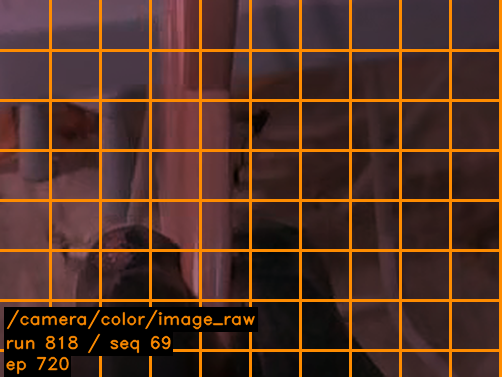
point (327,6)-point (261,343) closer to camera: point (261,343)
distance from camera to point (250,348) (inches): 3
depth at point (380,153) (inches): 38
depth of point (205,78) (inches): 3
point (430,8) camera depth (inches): 15
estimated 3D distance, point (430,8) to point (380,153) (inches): 23
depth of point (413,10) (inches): 15
